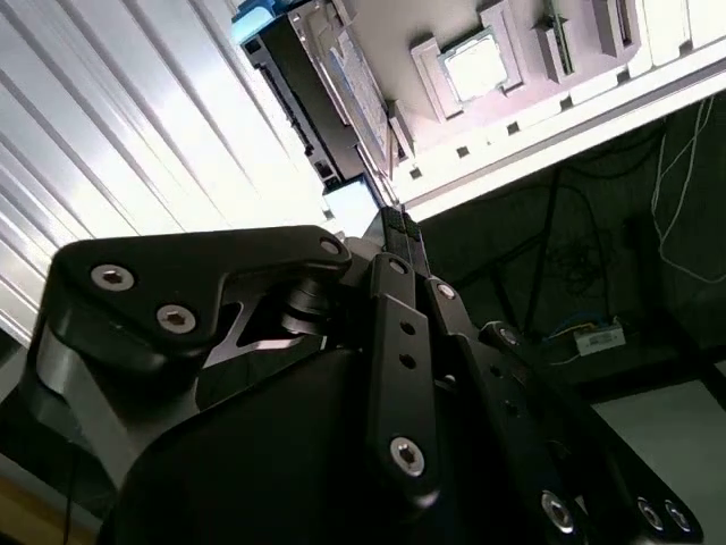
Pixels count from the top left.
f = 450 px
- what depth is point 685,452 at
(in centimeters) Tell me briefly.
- Point 685,452 is at a depth of 144.7 cm.
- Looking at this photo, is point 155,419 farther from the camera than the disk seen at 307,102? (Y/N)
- N.
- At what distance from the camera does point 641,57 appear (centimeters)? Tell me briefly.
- The distance from the camera to point 641,57 is 30.5 cm.
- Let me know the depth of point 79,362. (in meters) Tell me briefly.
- Point 79,362 is at a depth of 0.071 m.
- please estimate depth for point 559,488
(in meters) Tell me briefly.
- The estimated depth of point 559,488 from the camera is 0.072 m.
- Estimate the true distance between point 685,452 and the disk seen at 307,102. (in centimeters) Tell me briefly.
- The 3D distance between point 685,452 and the disk seen at 307,102 comes to 179.1 cm.
